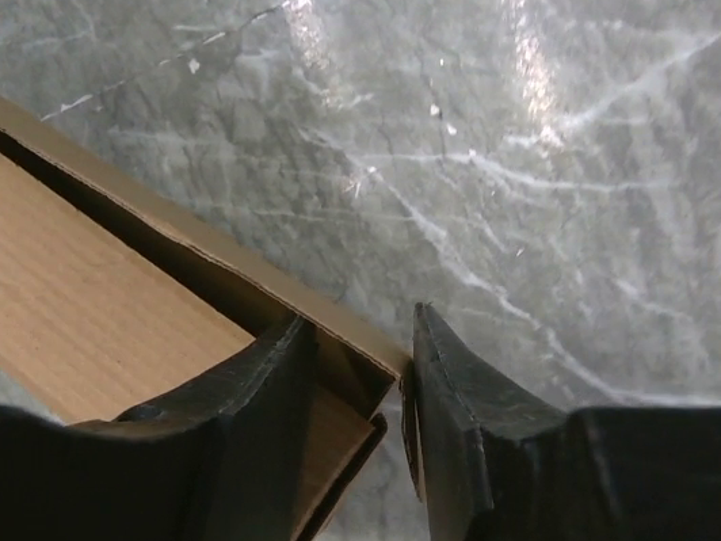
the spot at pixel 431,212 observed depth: 0.217 meters.
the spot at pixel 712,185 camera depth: 0.180 meters.
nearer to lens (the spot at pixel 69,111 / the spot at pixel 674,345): The spot at pixel 674,345.
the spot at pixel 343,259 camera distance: 0.232 meters.
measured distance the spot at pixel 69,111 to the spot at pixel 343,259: 0.175 meters.
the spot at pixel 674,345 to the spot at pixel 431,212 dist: 0.103 meters.
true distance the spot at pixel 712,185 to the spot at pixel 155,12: 0.258 meters.
